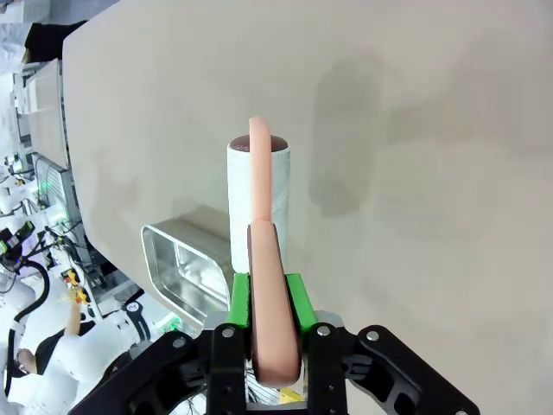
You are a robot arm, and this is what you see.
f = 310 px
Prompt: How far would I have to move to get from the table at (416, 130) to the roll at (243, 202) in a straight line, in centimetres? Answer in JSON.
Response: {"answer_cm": 15.1}

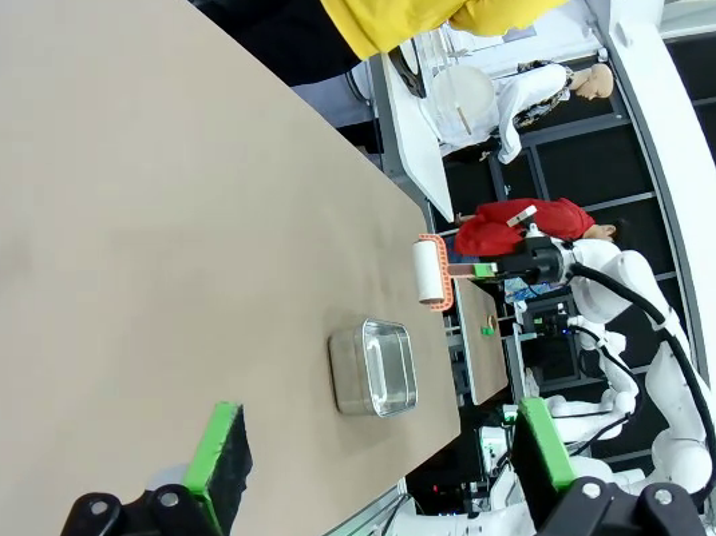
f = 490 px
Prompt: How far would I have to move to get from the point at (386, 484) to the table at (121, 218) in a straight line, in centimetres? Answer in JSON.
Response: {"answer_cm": 53.1}

